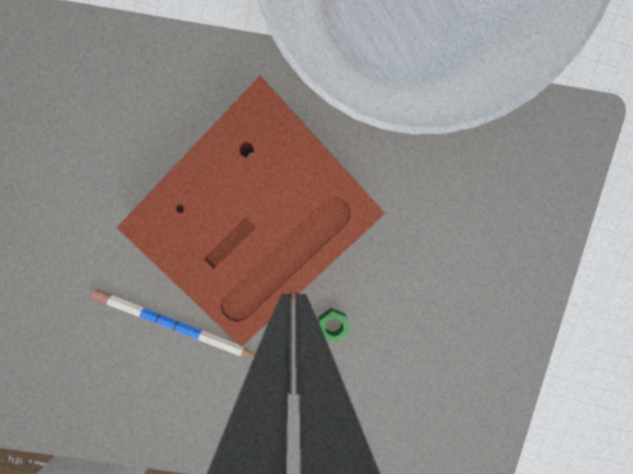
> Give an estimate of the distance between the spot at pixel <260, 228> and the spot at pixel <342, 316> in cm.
8.2 centimetres.
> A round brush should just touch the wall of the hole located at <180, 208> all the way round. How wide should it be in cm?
0.5 centimetres.
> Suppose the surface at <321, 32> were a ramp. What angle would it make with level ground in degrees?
36 degrees.
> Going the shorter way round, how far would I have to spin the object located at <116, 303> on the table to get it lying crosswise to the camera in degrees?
23 degrees.
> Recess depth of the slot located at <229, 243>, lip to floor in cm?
0.8 centimetres.
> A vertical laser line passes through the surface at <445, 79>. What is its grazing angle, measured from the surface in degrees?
53 degrees.
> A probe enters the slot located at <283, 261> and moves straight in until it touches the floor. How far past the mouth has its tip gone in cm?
0.5 centimetres.
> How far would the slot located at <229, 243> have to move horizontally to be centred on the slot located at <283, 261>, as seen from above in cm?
3.3 centimetres.
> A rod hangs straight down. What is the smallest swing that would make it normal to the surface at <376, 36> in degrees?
0 degrees.
